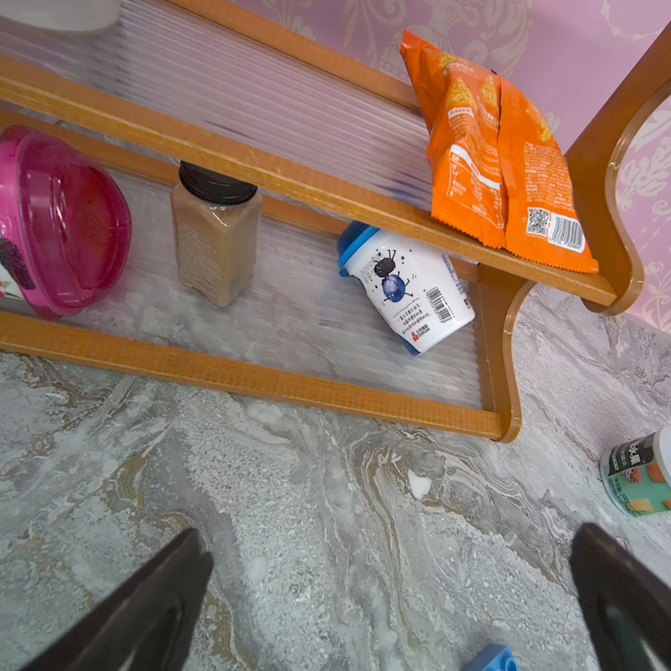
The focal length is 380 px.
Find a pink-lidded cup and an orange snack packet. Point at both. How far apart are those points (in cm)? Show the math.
Pink-lidded cup: pixel (5, 220), depth ≈ 18.8 cm
Orange snack packet: pixel (457, 89), depth ≈ 21.3 cm
Offset across the image ≈ 24.3 cm
Depth offset = 21.3 - 18.8 = 2.5 cm
Total distance = sqrt(offset across the image^2 + depth offset^2) = sqrt(24.3^2 + 2.5^2) = 24.4 cm
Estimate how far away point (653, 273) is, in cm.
53.2
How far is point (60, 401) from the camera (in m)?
0.23
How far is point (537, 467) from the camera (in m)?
0.35
